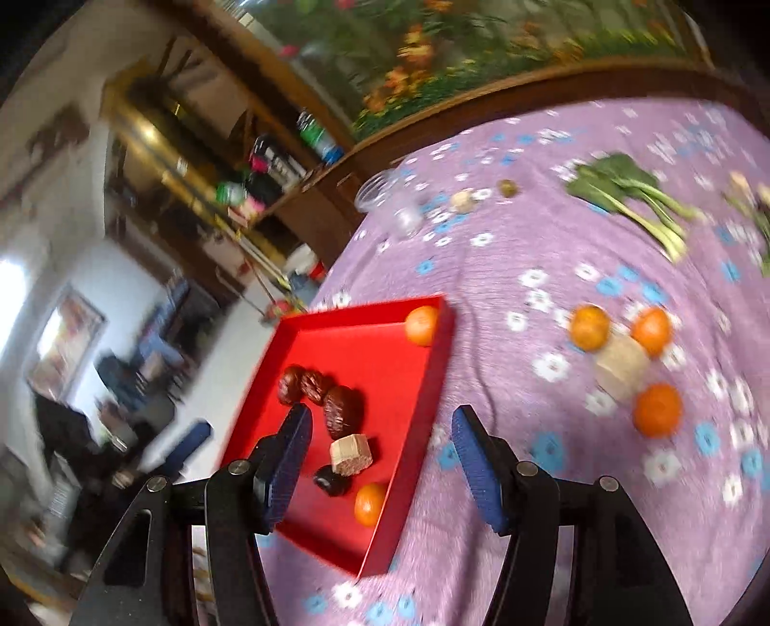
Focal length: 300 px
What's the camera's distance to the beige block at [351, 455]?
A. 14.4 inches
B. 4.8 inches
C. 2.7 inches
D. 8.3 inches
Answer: D
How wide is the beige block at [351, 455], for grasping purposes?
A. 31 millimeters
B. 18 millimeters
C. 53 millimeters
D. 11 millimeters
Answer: A
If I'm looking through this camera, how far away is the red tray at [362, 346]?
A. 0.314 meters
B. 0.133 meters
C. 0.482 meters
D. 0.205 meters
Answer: A
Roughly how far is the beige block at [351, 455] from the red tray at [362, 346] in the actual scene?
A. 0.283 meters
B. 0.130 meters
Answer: B
